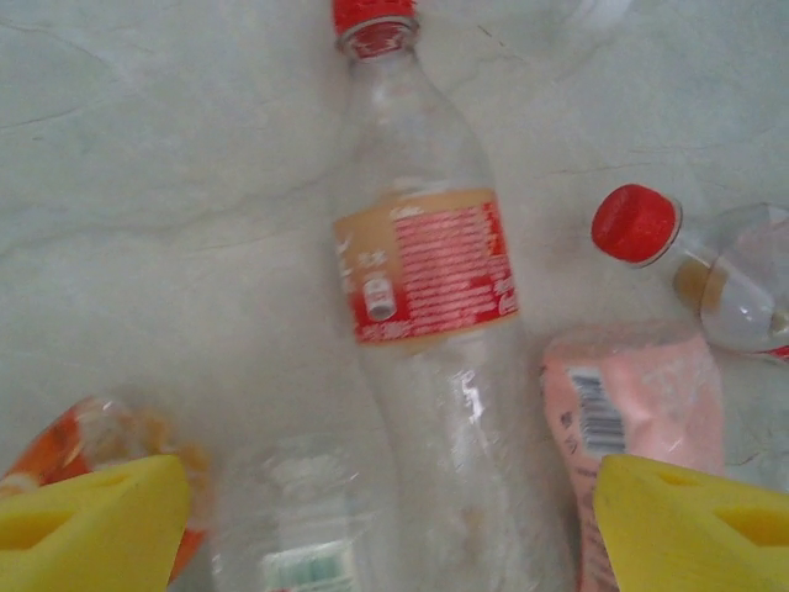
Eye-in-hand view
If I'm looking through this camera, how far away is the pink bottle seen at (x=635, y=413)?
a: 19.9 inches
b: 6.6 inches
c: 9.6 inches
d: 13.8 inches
b
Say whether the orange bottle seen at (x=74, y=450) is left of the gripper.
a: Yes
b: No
a
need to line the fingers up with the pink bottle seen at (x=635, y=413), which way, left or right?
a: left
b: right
b
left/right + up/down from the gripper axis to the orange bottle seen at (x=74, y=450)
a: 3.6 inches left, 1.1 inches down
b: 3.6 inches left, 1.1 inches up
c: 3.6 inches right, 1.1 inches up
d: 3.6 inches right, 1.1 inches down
a
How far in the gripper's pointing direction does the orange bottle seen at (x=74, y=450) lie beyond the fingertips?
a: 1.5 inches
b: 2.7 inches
a
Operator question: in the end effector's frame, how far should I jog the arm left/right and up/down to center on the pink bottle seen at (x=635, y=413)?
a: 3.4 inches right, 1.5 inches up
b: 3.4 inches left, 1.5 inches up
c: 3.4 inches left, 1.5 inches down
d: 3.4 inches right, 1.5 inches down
d
